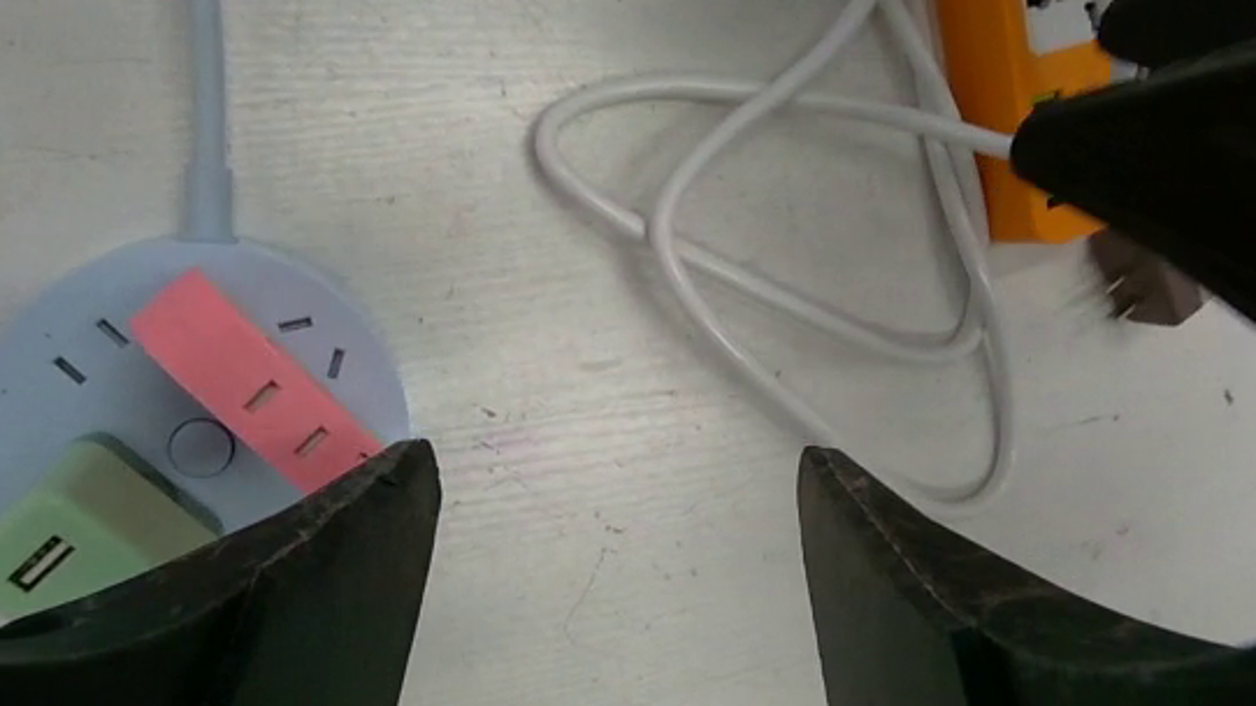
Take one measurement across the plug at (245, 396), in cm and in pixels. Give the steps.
Actual size ≈ 1.7 cm
Opposite edges: (222, 422), (285, 354)
Size in pixels = √((285 − 222)² + (422 − 354)²) = 93 px
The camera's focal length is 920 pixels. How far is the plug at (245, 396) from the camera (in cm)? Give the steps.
Depth = focal length × actual size ÷ size in pixels = 920 × 1.7 ÷ 93 = 16.8 cm
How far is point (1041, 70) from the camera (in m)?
0.285
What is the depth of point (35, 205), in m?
0.227
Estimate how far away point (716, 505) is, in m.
0.306
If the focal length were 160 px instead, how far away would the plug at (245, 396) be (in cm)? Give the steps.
Depth = focal length × actual size ÷ size in pixels = 160 × 1.7 ÷ 93 = 2.9 cm
